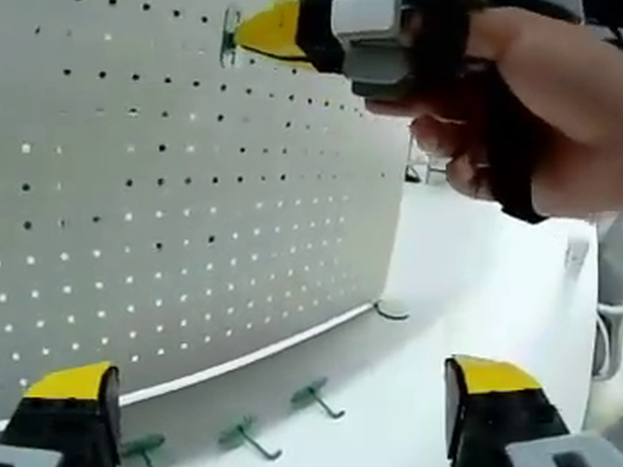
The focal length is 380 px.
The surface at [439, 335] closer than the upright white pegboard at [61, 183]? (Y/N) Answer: N
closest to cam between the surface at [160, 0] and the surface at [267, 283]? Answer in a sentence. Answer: The surface at [160, 0] is closer.
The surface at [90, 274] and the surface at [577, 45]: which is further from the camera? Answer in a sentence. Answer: The surface at [90, 274] is the farther one.
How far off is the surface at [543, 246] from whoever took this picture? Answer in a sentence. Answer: It's about 102.0 cm away.
